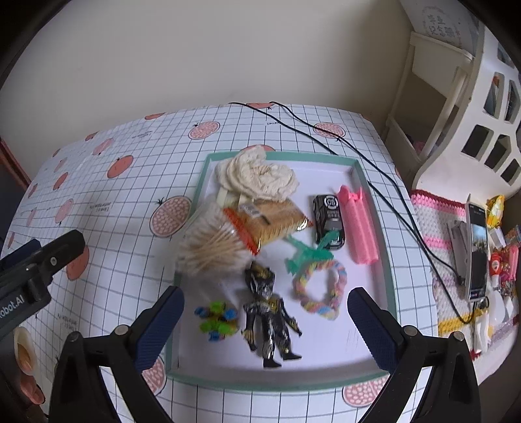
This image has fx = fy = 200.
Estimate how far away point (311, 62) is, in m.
0.342
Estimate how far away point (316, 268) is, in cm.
20.5
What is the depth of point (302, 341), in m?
0.181
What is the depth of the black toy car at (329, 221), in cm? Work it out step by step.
Physical size ≈ 3.3 cm
Edge pixels: (314, 223), (342, 220)
Size in the image = √((342 - 314)² + (223 - 220)²) = 28 px
Distance from the camera = focal length × physical size / size in the image = 200 × 3.3 / 28 = 23.6 cm
